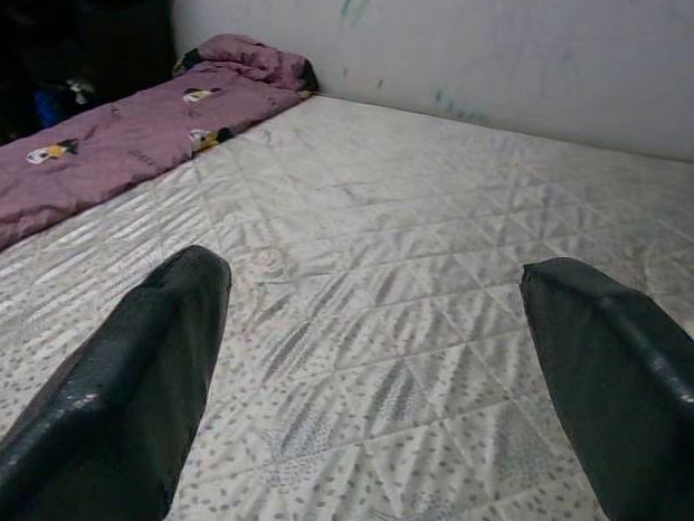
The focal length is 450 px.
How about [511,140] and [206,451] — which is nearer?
[206,451]

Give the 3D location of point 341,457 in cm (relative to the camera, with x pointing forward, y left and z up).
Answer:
(49.1, 0.6, -21.1)

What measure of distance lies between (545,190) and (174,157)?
2.762 feet

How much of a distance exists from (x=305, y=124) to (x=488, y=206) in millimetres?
587

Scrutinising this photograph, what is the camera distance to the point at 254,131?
1214 millimetres

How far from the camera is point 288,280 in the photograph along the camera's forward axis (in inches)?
28.56

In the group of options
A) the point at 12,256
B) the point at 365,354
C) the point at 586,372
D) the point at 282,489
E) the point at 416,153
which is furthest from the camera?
the point at 416,153

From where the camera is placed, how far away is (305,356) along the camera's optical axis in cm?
60.0

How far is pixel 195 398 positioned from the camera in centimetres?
8.2

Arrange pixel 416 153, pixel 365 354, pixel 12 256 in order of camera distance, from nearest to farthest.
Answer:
1. pixel 365 354
2. pixel 12 256
3. pixel 416 153

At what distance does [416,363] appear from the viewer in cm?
59.8

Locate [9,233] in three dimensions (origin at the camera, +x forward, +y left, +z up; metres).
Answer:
(0.777, 0.582, 0.047)

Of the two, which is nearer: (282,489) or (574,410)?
(574,410)

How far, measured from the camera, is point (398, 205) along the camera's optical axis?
0.929 metres

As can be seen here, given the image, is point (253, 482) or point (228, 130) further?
point (228, 130)

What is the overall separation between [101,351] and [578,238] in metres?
0.926

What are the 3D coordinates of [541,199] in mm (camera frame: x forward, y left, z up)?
(972, -416, 131)

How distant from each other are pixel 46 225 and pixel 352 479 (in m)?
0.715

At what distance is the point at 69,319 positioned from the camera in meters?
0.643

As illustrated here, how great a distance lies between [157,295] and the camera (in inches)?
2.87

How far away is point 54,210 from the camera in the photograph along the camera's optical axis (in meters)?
0.835

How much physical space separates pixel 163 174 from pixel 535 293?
3.350 feet

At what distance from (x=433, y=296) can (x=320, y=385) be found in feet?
0.780
